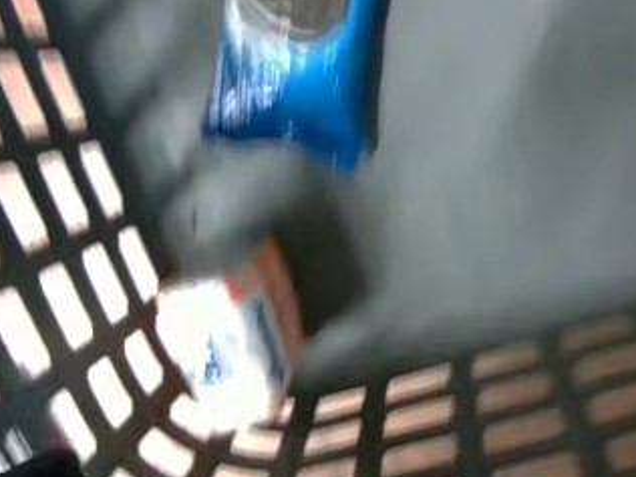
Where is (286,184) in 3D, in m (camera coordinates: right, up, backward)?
(-0.012, 0.022, -0.272)

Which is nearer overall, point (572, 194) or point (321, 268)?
point (572, 194)

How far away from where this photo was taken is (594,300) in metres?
0.258

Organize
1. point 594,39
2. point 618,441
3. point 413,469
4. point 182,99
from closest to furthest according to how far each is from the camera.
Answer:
1. point 618,441
2. point 413,469
3. point 594,39
4. point 182,99

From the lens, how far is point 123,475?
0.711ft

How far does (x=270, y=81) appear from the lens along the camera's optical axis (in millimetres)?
237

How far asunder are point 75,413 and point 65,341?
23mm

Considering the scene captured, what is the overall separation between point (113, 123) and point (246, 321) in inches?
4.21

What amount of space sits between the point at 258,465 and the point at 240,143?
0.118 meters

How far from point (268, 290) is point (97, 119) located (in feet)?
0.323

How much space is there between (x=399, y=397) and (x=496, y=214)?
83mm

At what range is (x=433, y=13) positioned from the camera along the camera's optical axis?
0.814 feet

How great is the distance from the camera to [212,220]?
0.280m

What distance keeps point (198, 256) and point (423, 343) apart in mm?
102

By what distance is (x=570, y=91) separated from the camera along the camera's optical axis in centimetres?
24.5

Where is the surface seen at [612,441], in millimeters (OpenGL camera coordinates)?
(88, -61, -185)

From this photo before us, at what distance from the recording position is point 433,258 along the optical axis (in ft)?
0.881

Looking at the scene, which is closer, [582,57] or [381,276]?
[582,57]

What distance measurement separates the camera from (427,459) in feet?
0.690

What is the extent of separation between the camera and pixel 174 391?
0.254 meters

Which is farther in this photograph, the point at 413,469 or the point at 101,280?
the point at 101,280

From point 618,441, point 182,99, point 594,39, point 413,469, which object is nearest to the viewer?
point 618,441

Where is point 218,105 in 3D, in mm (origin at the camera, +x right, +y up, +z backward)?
(-36, 48, -246)
